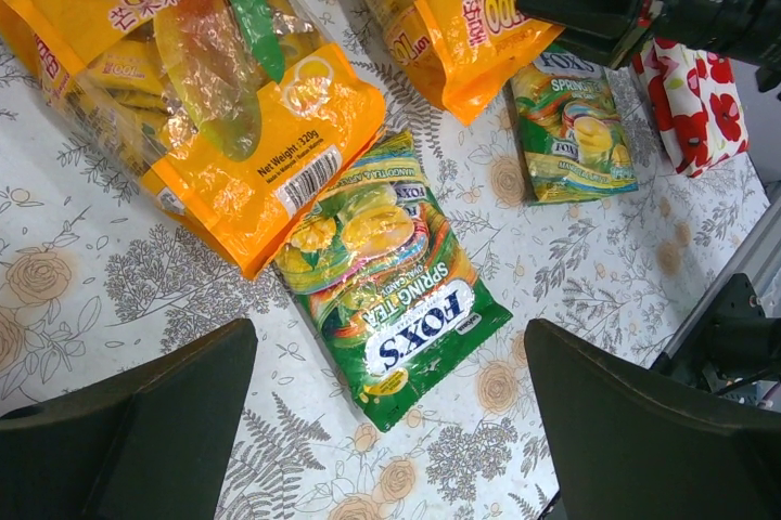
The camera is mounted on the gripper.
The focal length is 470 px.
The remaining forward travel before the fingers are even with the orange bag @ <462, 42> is 23.2 centimetres.
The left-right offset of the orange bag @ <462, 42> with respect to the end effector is 4.4 centimetres to the right.
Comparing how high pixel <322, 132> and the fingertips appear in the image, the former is higher.
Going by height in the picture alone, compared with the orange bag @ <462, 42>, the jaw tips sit lower.
